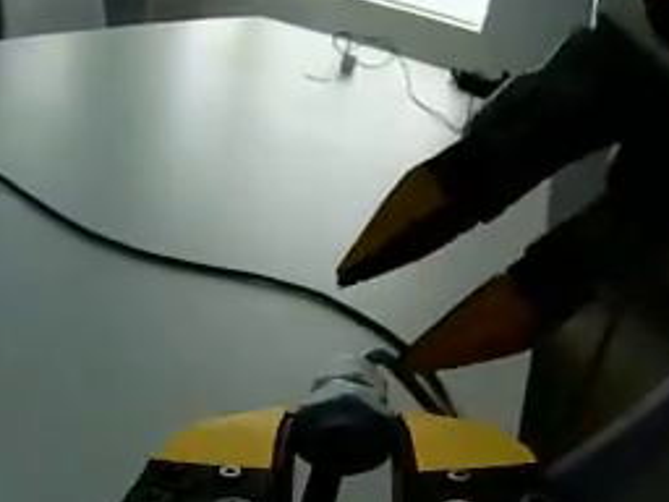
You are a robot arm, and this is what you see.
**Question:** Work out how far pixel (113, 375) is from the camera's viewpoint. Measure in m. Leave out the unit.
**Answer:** 0.374

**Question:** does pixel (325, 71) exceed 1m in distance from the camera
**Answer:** yep

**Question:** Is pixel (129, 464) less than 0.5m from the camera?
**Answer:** yep

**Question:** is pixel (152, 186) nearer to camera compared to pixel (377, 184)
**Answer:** yep

